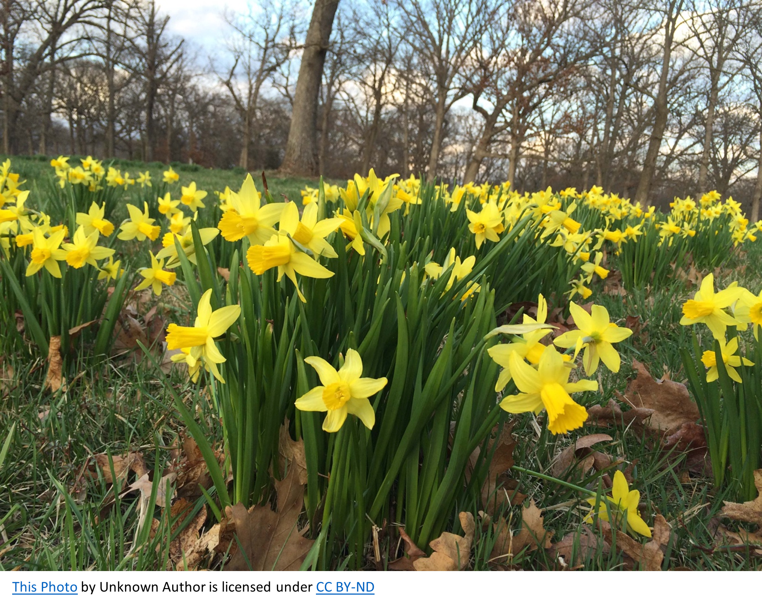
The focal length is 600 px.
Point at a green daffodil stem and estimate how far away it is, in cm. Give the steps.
Pixel: (553, 480)
Opposite edges: (511, 466), (594, 493)
Span in the image = sqrt((594 - 511)^2 + (493 - 466)^2) = 87 px
Real span: about 7.9 cm
Depth = focal length * real span / span in the image = 600 * 7.9 / 87 = 54.5 cm
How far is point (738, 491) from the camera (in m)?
0.646
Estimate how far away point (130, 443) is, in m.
0.713
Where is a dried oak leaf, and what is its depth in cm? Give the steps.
Pixel: (270, 531)
Opposite edges: (245, 570), (297, 471)
Span in the image = sqrt((297 - 245)^2 + (570 - 471)^2) = 112 px
Real span: about 10.0 cm
Depth = focal length * real span / span in the image = 600 * 10.0 / 112 = 53.6 cm
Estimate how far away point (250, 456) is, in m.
0.543
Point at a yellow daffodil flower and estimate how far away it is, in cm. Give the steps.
Pixel: (547, 391)
Opposite edges: (509, 361), (585, 419)
Span in the image = sqrt((585 - 509)^2 + (419 - 361)^2) = 96 px
Real span: about 7.3 cm
Depth = focal length * real span / span in the image = 600 * 7.3 / 96 = 45.6 cm
